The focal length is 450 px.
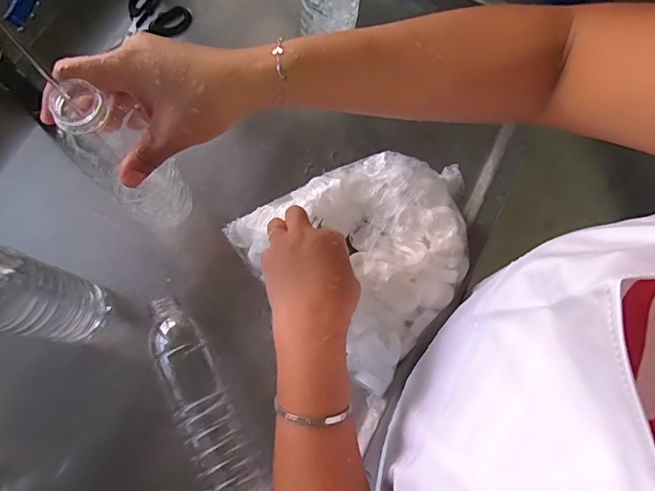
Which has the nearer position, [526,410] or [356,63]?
[526,410]

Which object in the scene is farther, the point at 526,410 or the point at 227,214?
the point at 227,214

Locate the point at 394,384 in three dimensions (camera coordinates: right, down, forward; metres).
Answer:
(0.070, 0.143, 0.467)

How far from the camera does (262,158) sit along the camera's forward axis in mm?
526

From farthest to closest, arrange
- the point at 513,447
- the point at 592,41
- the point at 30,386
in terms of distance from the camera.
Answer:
the point at 30,386 > the point at 592,41 > the point at 513,447

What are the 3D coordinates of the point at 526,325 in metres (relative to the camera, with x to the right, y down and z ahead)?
(0.109, 0.044, 0.248)

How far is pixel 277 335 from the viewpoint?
337mm

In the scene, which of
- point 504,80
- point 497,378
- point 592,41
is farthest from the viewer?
point 504,80

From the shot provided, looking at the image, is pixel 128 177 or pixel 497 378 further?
pixel 128 177

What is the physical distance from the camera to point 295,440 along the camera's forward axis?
0.299 meters

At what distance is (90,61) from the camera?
0.924ft

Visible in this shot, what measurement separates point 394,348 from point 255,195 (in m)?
0.234

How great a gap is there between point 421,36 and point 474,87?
0.163 ft

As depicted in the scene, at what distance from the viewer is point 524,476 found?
0.200 meters

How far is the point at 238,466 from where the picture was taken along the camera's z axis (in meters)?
0.410

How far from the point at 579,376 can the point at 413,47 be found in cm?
22.2

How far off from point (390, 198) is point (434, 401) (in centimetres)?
23.3

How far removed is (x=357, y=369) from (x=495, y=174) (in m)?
0.276

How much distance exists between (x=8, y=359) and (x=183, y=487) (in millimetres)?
224

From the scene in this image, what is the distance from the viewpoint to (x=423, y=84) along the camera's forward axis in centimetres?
30.8

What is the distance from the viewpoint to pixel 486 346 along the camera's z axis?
0.901ft

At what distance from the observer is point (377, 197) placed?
1.569 feet

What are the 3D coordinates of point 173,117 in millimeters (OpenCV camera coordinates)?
(-100, -83, 294)
